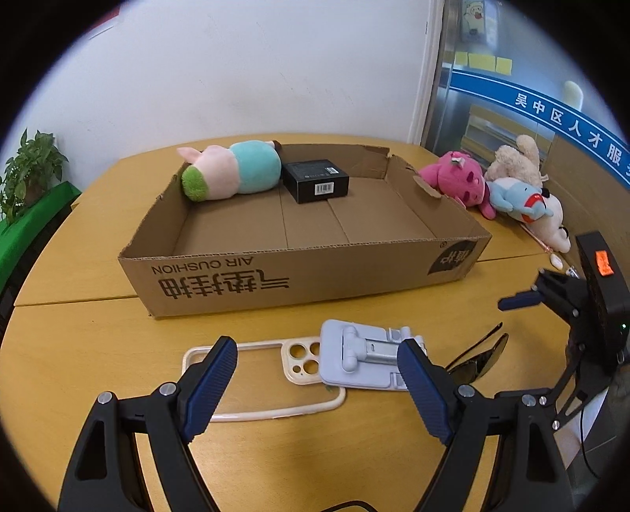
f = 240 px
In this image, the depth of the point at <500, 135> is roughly 59.1 cm.
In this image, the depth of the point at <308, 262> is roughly 22.1 cm.
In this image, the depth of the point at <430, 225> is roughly 40.0 cm.
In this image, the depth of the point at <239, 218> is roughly 37.3 cm.
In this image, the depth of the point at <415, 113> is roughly 86.3 cm.
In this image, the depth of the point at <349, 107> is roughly 81.7 cm.
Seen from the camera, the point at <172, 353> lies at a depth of 21.0 cm.
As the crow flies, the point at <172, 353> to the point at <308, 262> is 17.1 cm.
